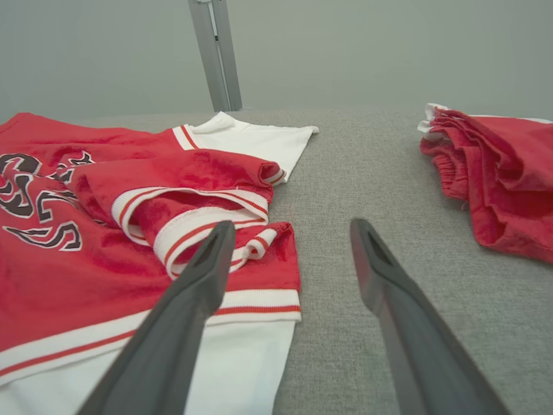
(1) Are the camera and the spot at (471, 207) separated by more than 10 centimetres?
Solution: yes
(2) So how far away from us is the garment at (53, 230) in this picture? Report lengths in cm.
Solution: 20.8 centimetres
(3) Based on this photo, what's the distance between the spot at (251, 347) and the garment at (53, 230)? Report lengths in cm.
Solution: 17.0 centimetres
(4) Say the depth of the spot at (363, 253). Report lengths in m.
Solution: 0.090 metres
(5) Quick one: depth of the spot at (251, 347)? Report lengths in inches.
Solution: 5.8 inches
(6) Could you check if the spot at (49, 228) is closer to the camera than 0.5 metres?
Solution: yes
